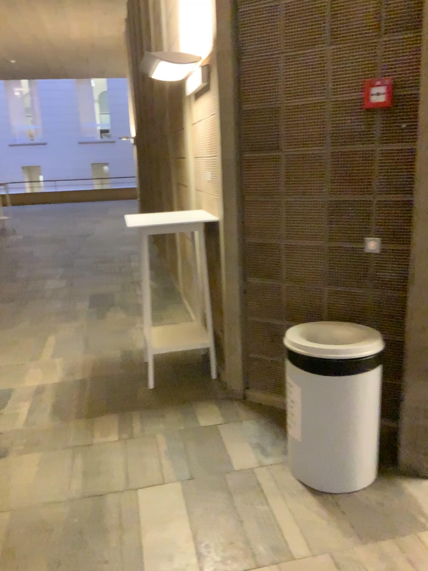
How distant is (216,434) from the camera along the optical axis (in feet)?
9.08

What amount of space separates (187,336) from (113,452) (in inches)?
49.8

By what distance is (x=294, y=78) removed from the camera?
253 cm

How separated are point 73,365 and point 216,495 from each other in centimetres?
191

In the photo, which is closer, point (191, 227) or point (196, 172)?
point (191, 227)

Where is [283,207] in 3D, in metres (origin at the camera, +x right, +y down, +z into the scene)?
(0.40, -0.41, 2.74)

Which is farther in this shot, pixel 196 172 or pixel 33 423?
pixel 196 172

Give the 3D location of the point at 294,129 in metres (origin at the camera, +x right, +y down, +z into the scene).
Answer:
(0.44, -0.82, 2.60)

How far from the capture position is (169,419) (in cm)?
295

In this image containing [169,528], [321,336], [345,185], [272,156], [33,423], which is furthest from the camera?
[33,423]

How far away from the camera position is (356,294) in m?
2.64

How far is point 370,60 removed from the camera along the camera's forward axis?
2332mm

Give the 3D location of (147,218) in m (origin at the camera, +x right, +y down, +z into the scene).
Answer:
(-0.44, -0.40, 3.19)

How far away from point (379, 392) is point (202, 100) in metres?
2.12

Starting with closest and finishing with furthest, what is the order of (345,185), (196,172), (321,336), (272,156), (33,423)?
(321,336) < (345,185) < (272,156) < (33,423) < (196,172)

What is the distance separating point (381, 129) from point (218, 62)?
3.28 feet

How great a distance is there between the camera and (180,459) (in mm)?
2555

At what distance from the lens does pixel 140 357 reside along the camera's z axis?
3.89 m

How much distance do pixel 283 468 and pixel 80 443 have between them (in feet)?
3.80

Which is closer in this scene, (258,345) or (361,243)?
(361,243)

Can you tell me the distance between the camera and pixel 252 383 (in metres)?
3.14

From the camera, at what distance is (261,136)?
2.70 m

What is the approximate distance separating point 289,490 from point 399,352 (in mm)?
848
